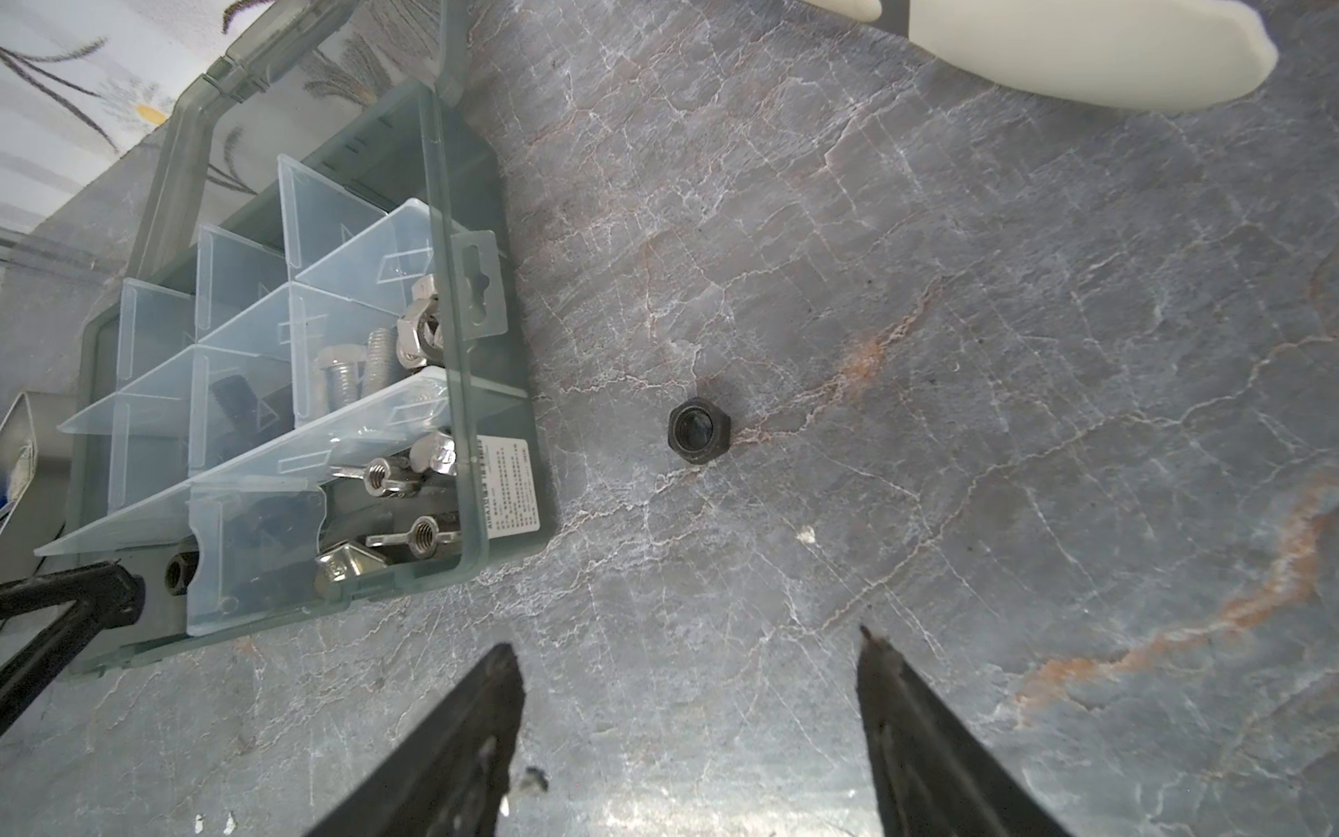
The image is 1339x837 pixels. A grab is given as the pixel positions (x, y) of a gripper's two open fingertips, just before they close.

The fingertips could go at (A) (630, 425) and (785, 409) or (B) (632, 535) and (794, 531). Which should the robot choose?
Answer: A

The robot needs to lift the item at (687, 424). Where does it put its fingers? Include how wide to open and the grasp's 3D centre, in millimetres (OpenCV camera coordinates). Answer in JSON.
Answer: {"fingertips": [[688, 493], [718, 372]], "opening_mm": 44, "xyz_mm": [6, 11, 178]}

